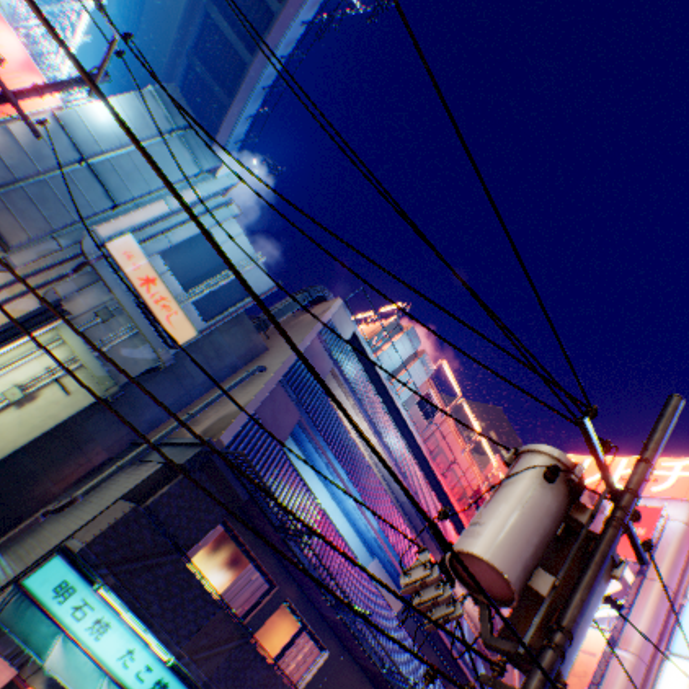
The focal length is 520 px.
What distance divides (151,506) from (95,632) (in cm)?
270

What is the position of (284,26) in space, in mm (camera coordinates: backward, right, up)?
(-27647, -2653, 15253)

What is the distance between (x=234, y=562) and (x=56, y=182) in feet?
31.7

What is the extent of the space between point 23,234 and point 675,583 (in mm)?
31847

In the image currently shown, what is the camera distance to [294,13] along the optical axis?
27.1 metres

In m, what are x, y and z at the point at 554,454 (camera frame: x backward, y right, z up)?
(-5.36, 2.29, -1.21)

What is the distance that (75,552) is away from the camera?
399 inches

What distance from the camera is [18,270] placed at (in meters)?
12.6

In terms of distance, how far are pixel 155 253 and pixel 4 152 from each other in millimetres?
3424

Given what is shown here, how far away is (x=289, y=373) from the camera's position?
1542cm

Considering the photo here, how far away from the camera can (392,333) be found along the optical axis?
24318 mm

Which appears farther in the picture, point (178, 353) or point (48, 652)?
point (178, 353)

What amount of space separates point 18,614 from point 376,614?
8.25m

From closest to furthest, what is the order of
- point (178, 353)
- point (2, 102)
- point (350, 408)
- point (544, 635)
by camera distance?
point (544, 635)
point (2, 102)
point (178, 353)
point (350, 408)

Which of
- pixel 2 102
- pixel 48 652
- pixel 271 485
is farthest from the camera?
pixel 271 485

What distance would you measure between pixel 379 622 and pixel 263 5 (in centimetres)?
2771

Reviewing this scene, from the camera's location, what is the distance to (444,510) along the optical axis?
6.03 metres

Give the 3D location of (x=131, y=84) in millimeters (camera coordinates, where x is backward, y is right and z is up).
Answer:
(-34949, -12458, 15349)

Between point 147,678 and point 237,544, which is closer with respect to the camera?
point 147,678

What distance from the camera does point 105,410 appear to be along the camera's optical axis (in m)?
15.4

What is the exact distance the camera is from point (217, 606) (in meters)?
10.8

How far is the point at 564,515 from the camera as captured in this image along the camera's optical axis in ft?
16.8
